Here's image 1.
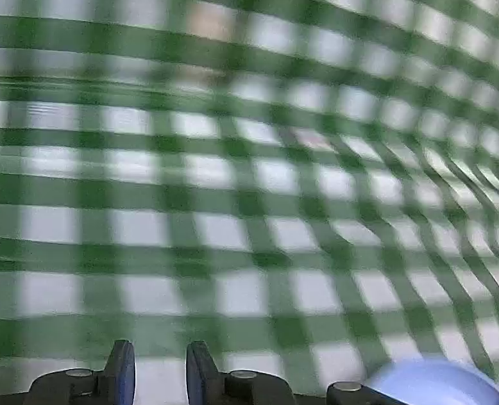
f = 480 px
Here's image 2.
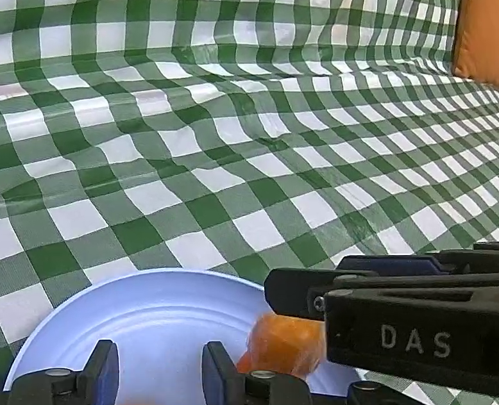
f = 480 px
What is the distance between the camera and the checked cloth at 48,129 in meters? 0.362 m.
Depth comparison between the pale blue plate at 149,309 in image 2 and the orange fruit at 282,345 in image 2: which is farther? The pale blue plate.
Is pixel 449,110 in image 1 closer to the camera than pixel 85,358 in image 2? No.
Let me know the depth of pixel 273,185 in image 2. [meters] 0.400 m.
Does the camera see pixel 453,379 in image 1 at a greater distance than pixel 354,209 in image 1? No.
